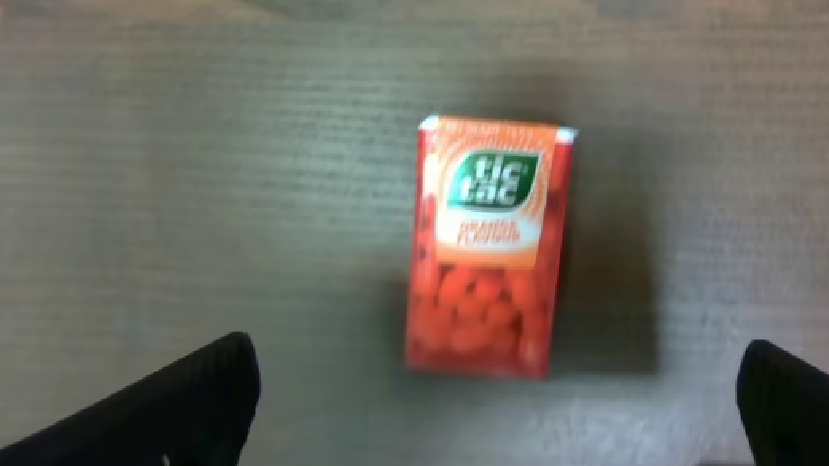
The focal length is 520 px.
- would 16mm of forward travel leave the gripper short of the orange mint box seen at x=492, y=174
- yes
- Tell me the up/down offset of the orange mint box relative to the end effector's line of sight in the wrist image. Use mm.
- 23mm up
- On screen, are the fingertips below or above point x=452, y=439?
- above
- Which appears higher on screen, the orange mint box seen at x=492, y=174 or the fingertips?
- the orange mint box seen at x=492, y=174
